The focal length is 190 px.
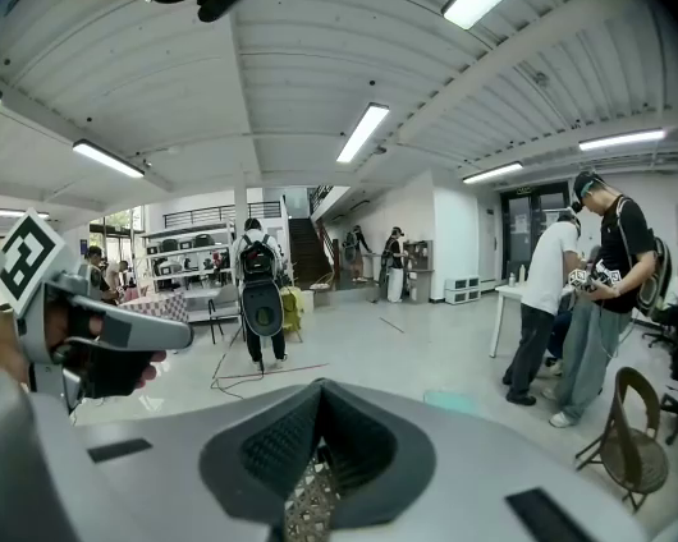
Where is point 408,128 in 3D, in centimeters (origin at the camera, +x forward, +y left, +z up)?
(230.9, -98.0, 196.4)

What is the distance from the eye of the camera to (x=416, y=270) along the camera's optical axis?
3.87m

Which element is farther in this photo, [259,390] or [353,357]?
[353,357]

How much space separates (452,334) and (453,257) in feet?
6.77

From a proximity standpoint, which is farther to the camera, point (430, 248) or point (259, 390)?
point (430, 248)

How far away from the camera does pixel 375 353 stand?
2.11 metres

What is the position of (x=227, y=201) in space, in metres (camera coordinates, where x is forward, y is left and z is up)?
(7.302, 4.723, 3.083)

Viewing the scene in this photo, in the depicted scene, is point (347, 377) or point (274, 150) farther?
point (274, 150)

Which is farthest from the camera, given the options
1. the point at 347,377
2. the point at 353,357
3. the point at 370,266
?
the point at 370,266

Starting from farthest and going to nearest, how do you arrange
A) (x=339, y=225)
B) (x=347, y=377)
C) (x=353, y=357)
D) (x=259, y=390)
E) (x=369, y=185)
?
1. (x=339, y=225)
2. (x=369, y=185)
3. (x=353, y=357)
4. (x=347, y=377)
5. (x=259, y=390)

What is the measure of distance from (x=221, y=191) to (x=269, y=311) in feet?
11.28

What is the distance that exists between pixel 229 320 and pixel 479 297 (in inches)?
209.97

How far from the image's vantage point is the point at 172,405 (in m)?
1.08

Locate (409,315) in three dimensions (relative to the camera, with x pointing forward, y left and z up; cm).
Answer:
(329.0, -126.7, -76.6)

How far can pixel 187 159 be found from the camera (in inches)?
93.85

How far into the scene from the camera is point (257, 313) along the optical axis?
150.4 centimetres

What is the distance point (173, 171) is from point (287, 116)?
7.789 feet

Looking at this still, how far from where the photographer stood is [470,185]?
12.945ft

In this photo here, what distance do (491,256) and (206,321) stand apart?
6725 mm

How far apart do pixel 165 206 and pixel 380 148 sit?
943.3 centimetres

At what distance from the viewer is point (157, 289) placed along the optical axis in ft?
10.79

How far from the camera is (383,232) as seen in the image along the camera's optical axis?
5.40m

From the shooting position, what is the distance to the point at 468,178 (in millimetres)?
3199
